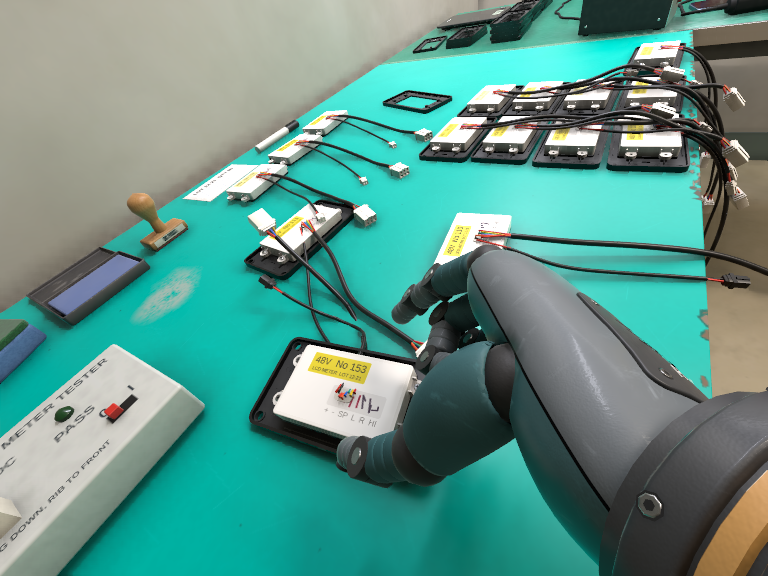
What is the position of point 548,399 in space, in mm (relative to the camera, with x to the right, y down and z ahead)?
(37, 25, 76)

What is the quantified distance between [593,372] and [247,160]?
0.749 m

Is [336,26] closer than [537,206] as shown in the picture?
No

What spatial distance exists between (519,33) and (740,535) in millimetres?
1165

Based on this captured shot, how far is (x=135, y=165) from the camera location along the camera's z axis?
58.9 centimetres

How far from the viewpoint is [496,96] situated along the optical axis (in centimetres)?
60.5

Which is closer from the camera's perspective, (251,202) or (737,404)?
(737,404)

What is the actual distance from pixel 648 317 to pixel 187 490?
1.186ft

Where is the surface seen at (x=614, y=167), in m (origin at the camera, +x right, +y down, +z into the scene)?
(0.271, -0.141, 0.401)

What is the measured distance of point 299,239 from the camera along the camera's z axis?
16.05 inches

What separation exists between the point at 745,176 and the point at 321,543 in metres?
2.122

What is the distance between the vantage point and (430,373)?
0.109 meters

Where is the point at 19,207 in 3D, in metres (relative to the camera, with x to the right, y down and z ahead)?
(-0.514, -0.113, 0.482)

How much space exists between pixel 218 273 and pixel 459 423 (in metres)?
0.404

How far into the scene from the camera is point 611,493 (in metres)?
0.061

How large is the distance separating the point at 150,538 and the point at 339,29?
1106mm

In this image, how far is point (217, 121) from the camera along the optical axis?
27.29 inches

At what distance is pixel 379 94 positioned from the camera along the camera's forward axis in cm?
82.7

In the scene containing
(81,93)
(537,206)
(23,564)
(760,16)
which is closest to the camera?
(23,564)

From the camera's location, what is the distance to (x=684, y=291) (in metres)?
0.270

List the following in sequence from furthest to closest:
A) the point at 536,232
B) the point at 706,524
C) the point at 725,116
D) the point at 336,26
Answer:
the point at 725,116
the point at 336,26
the point at 536,232
the point at 706,524

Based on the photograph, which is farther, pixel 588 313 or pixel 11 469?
pixel 11 469

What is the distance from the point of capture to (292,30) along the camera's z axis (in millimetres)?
796
